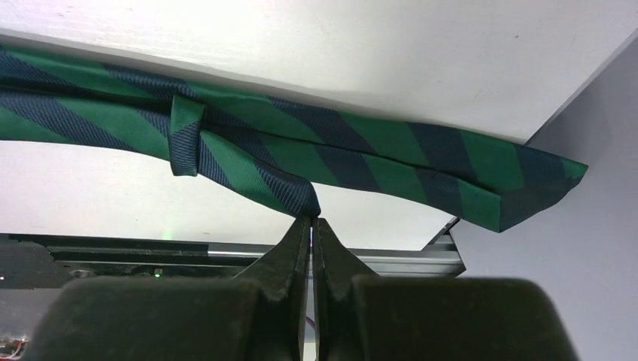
1. How far into the scene is point (71, 73), counting from the camera?
Depth: 0.132 m.
2. Where along the depth axis is point (243, 33), counting from the camera?
Point (243, 33) sits about 0.126 m away.
3. When you look at this photo, can you tell me which of the two, point (53, 65) or point (552, 216), is positioned farther away from the camera that took it?
Point (552, 216), it's more distant.
4. Quick check: how far is point (552, 216) from point (53, 65)?
approx 0.288 m
